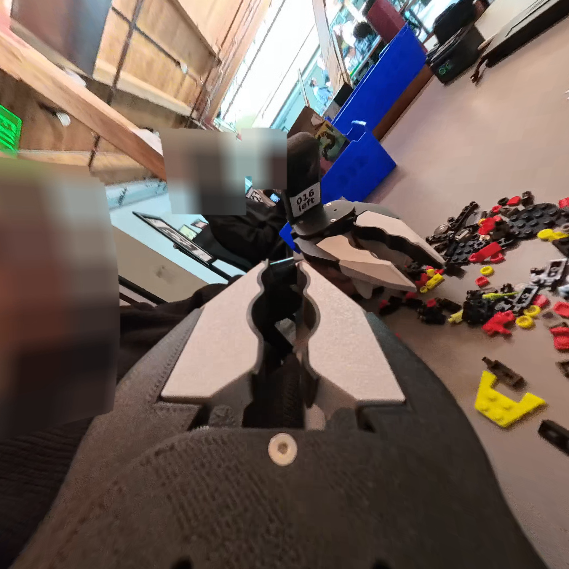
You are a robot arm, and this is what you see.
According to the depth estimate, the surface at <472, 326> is 18.3 cm from the camera.
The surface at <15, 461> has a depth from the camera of 23.4 cm.
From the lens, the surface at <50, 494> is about 22.1 cm away.
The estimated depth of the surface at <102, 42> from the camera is 289.8 cm.
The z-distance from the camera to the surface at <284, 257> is 126.6 cm.
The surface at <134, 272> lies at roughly 376.2 cm from the camera.
